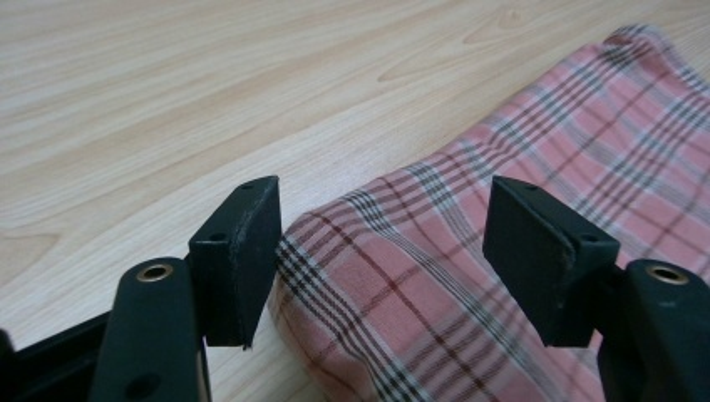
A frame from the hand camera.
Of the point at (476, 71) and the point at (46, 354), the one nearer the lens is the point at (46, 354).
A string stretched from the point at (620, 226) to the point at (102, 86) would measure 27 centimetres.
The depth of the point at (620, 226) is 17 centimetres.
